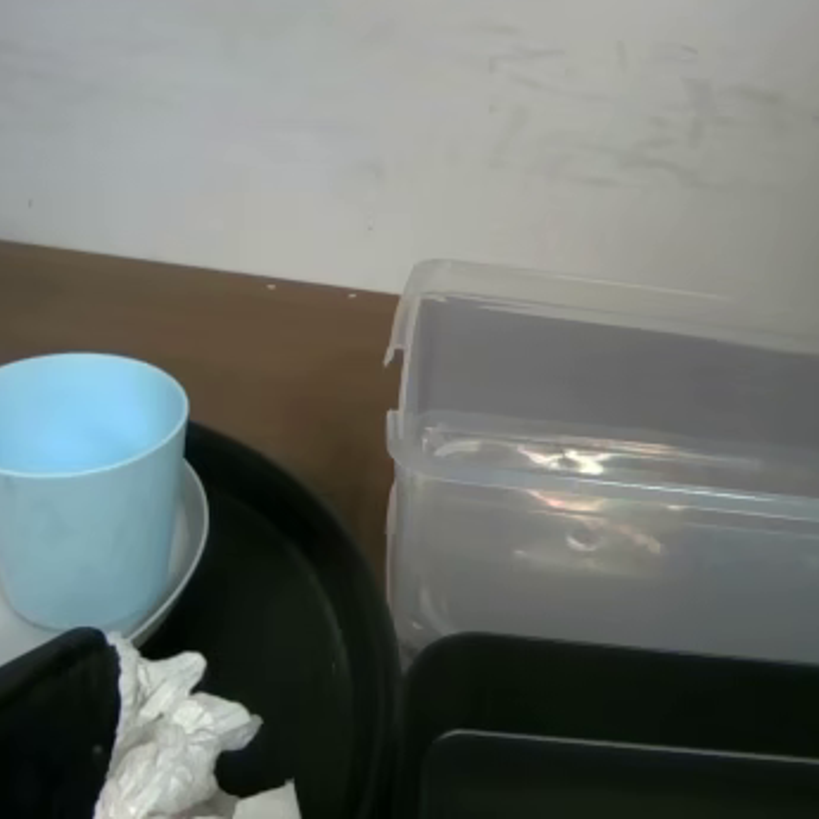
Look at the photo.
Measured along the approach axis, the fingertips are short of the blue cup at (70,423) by 19 cm.
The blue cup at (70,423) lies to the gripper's left.
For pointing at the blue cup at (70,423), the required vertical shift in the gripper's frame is down.
